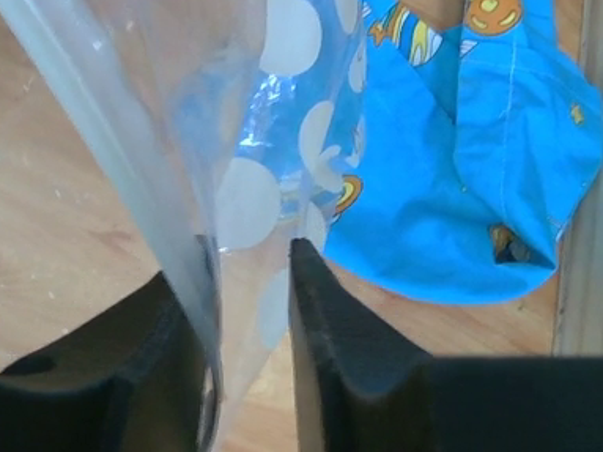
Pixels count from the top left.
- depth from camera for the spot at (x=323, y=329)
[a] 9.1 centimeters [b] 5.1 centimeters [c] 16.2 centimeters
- [a] 9.1 centimeters
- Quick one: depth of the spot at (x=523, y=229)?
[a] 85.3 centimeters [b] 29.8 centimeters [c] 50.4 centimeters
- [b] 29.8 centimeters
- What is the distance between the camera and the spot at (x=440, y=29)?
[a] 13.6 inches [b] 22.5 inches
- [a] 13.6 inches
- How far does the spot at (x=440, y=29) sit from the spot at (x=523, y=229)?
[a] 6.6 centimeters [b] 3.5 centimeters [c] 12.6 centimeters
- [c] 12.6 centimeters
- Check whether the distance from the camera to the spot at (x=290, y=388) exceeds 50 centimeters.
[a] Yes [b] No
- [b] No
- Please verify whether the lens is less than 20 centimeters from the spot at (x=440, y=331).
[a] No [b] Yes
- [a] No
